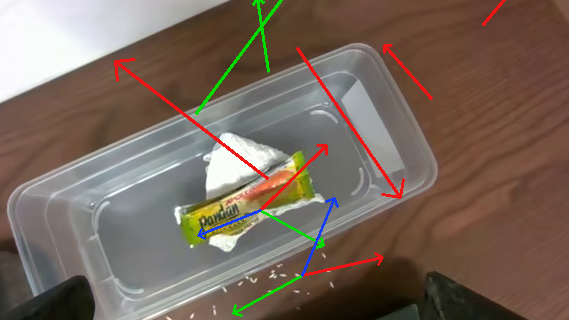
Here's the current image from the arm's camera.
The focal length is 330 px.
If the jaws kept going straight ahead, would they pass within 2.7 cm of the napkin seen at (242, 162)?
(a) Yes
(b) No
b

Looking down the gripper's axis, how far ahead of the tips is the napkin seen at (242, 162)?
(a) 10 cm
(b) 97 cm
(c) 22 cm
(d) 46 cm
c

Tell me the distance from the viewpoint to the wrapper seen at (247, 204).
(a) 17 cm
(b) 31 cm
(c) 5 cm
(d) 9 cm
b

